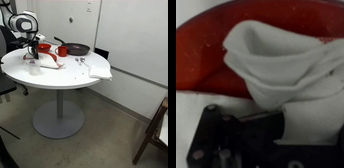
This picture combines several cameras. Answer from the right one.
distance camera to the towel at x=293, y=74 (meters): 0.122
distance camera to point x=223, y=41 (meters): 0.114
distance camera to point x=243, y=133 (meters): 0.096
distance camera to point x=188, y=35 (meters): 0.107
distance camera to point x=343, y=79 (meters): 0.120
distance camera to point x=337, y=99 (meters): 0.116
